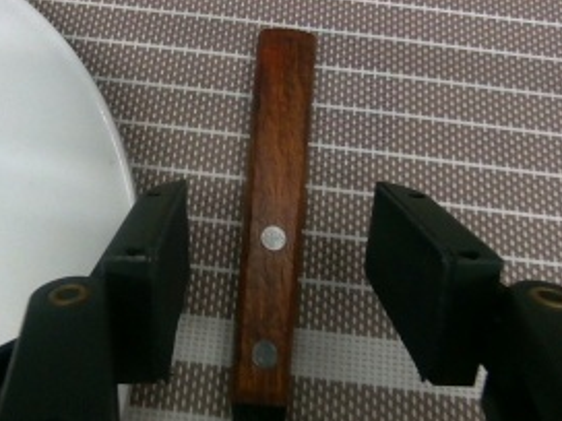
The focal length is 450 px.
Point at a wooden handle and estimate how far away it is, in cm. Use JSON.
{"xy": [286, 48], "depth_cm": 12.5}
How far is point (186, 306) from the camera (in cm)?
11.4
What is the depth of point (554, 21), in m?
0.140
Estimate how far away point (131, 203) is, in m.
0.096
